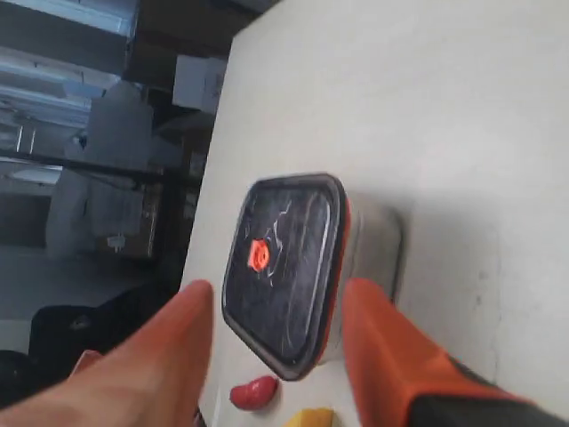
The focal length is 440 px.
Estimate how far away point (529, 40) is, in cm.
29.2
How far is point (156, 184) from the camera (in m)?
2.249
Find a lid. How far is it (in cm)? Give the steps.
Pixel: (293, 221)
Edges: (264, 363), (302, 176)
Span in the image = √((302 - 264)² + (363 - 176)²) = 191 px
Physical span ≈ 16.1 cm
Distance = focal length · physical span / span in the image = 440 · 16.1 / 191 = 37.1 cm
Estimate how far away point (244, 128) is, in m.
0.829
